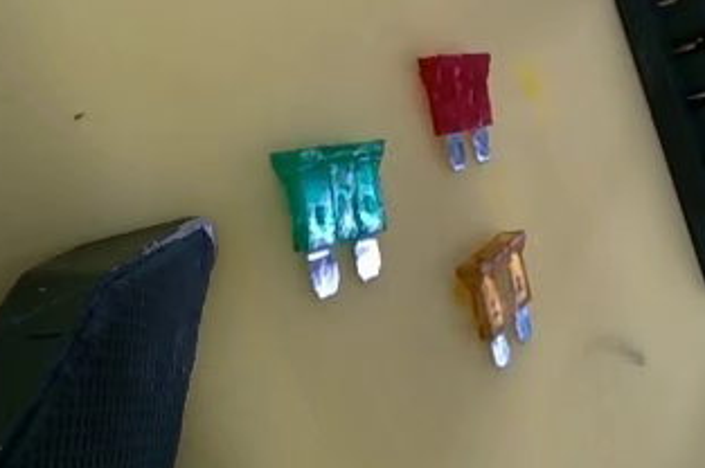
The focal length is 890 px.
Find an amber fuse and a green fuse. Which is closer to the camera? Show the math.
Amber fuse: at (492, 284), depth ≈ 14.2 cm
Green fuse: at (329, 199), depth ≈ 11.5 cm
Compare the depths: 11.5 < 14.2
Closer: green fuse
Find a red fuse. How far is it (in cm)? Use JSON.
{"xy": [453, 91], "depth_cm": 14.7}
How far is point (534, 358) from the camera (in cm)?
15.8
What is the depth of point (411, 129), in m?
0.14
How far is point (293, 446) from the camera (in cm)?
10.3
